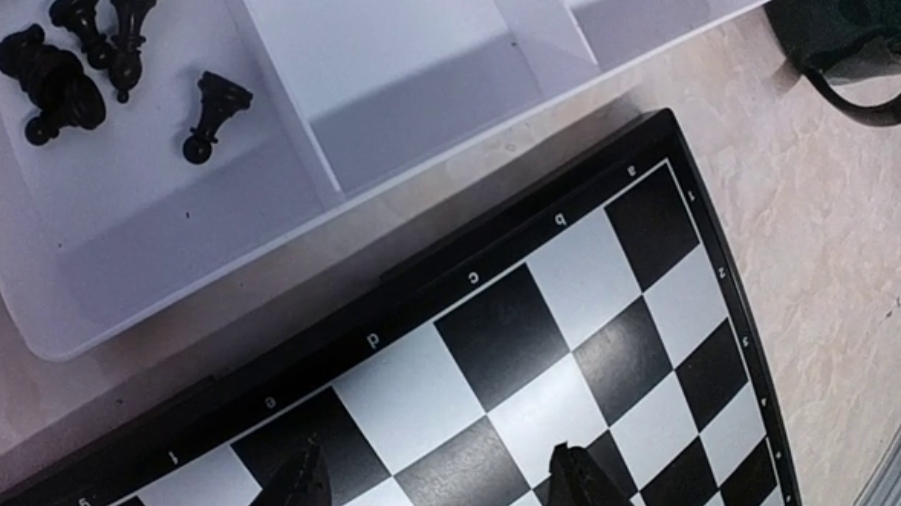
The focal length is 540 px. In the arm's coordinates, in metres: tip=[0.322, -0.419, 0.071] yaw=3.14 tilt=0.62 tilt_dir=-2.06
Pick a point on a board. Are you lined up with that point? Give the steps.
Board: at (580, 320)
Where the gripper would land, going straight down: (384, 413)
Gap right in the picture: about 0.060 m
Gap up in the picture: about 0.021 m
Picture right, in the arm's axes = (cos(yaw), sin(yaw)) = (cos(3.14), sin(3.14)) = (-1.000, 0.002)
Picture up, in the arm's axes = (-sin(yaw), cos(yaw)) = (-0.002, -1.000)
Move = gap right * picture right + gap up * picture up = 0.060 * (-1.000, 0.002) + 0.021 * (-0.002, -1.000) = (-0.060, -0.021) m
Goal = tip + move = (0.322, -0.419) + (-0.060, -0.021) = (0.262, -0.440) m
Length of the move = sqrt((-0.060)^2 + (-0.021)^2) = 0.064 m
Lined up (within 0.02 m)? 0.064 >= 0.02, so no
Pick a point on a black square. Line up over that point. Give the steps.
Black square: at (502, 337)
Where the gripper would land, going straight down: (384, 413)
Gap right in the picture: about 0.034 m
Gap up in the picture: about 0.018 m
Picture right, in the arm's axes = (cos(yaw), sin(yaw)) = (cos(3.14), sin(3.14)) = (-1.000, 0.002)
Picture up, in the arm's axes = (-sin(yaw), cos(yaw)) = (-0.002, -1.000)
Move = gap right * picture right + gap up * picture up = 0.034 * (-1.000, 0.002) + 0.018 * (-0.002, -1.000) = (-0.034, -0.018) m
Goal = tip + move = (0.322, -0.419) + (-0.034, -0.018) = (0.288, -0.437) m
Length of the move = sqrt((-0.034)^2 + (-0.018)^2) = 0.038 m
Already lined up (within 0.02 m)? 0.038 >= 0.02, so no
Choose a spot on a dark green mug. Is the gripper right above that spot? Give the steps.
Dark green mug: at (843, 14)
Where the gripper would land, going straight down: (384, 413)
Gap right in the picture: about 0.196 m
Gap up in the picture: about 0.136 m
Picture right, in the arm's axes = (cos(yaw), sin(yaw)) = (cos(3.14), sin(3.14)) = (-1.000, 0.002)
Picture up, in the arm's axes = (-sin(yaw), cos(yaw)) = (-0.002, -1.000)
Move = gap right * picture right + gap up * picture up = 0.196 * (-1.000, 0.002) + 0.136 * (-0.002, -1.000) = (-0.196, -0.136) m
Goal = tip + move = (0.322, -0.419) + (-0.196, -0.136) = (0.126, -0.555) m
Length of the move = sqrt((-0.196)^2 + (-0.136)^2) = 0.239 m
Lined up (within 0.02 m)? 0.239 >= 0.02, so no
